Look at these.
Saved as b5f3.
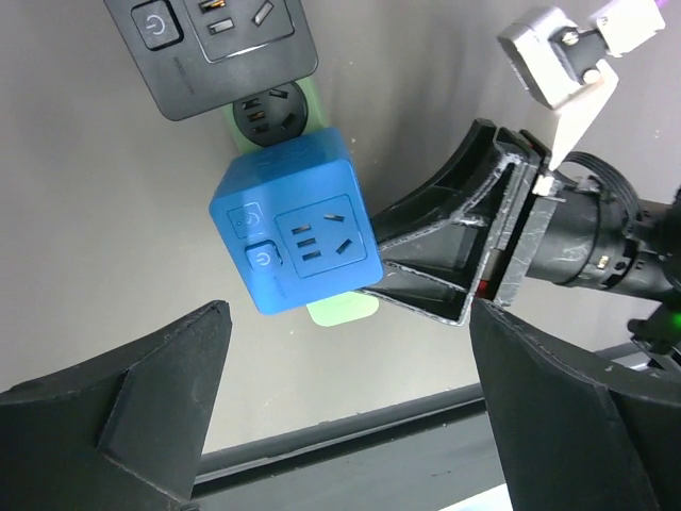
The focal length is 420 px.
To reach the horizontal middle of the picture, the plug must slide right.
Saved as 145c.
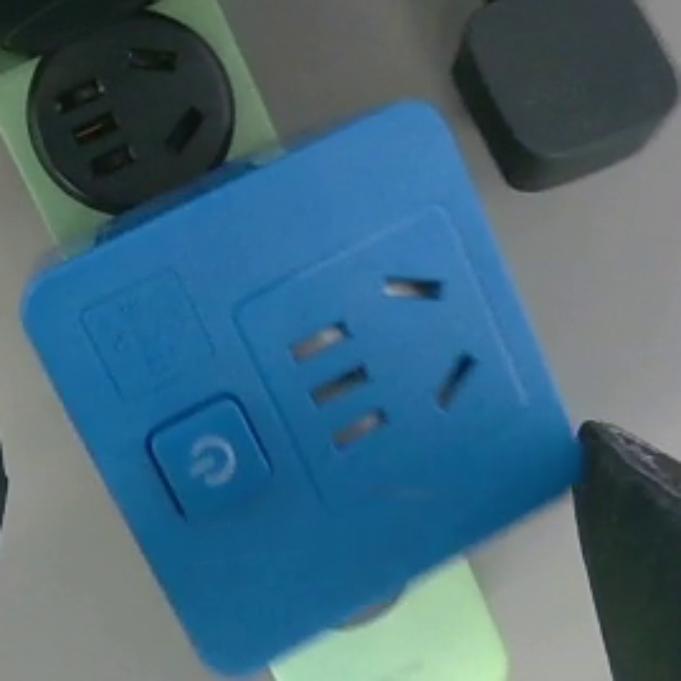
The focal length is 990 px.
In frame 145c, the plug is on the right.
